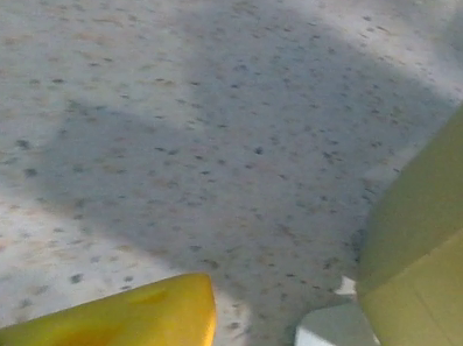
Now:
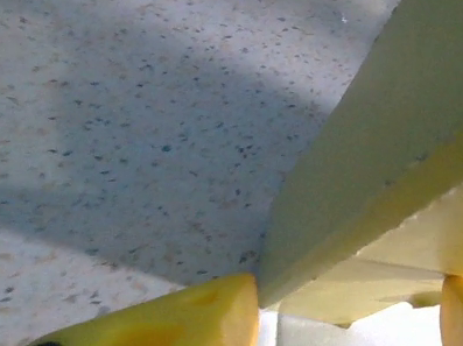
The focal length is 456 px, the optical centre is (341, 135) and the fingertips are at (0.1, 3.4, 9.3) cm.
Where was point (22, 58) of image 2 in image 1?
[133, 57]
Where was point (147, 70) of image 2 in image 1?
[241, 70]
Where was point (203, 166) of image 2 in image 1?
[292, 170]
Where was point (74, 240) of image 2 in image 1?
[179, 236]
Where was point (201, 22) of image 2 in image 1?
[290, 21]
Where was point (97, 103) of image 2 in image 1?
[198, 103]
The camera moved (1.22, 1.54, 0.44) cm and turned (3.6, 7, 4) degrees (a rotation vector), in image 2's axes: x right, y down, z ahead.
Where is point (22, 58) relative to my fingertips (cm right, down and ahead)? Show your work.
Match in image 1: (133, 57)
Lens distortion: small
Without the rotation = (133, 57) rotated by (-3.6, -7, -4) degrees = (59, 100)
Disparity in y = 100 - 58 = 42 px
Pixels from centre = 100 - 135 = -35 px
Depth = (focal length * move down - pixels from centre * move ahead) / disparity = (456 * 1.54 - (-35) * 0.44) / 42 = (702.24 - (-15.4)) / 42 = 717.64 / 42 = 17.1 cm
Right of the camera = (x - centre x) * depth / focal length = (22 - 341) * 17.1 / 456 = -12.0 cm
Down from the camera = (y - centre y) * depth / focal length = (58 - 135) * 17.1 / 456 = -2.9 cm
From the fingertips = (right, down, depth) - fingertips = (-12.0, -2.9, 17.1) - (0.1, 3.4, 9.3) = (-12.1, -6.3, 7.8) cm
Between the fingers? no
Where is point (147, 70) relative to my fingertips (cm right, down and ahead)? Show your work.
Match in image 1: (241, 70)
Lens distortion: small
Without the rotation = (241, 70) rotated by (-3.6, -7, -4) degrees = (178, 107)
Disparity in y = 107 - 70 = 37 px
Pixels from centre = 107 - 135 = -28 px
Depth = (focal length * move down - pixels from centre * move ahead) / disparity = (456 * 1.54 - (-28) * 0.44) / 37 = (702.24 - (-12.32)) / 37 = 714.56 / 37 = 19.3 cm
Right of the camera = (x - centre x) * depth / focal length = (147 - 341) * 19.3 / 456 = -8.2 cm
Down from the camera = (y - centre y) * depth / focal length = (70 - 135) * 19.3 / 456 = -2.8 cm
From the fingertips = (right, down, depth) - fingertips = (-8.2, -2.8, 19.3) - (0.1, 3.4, 9.3) = (-8.3, -6.2, 10.0) cm
Between the fingers? no
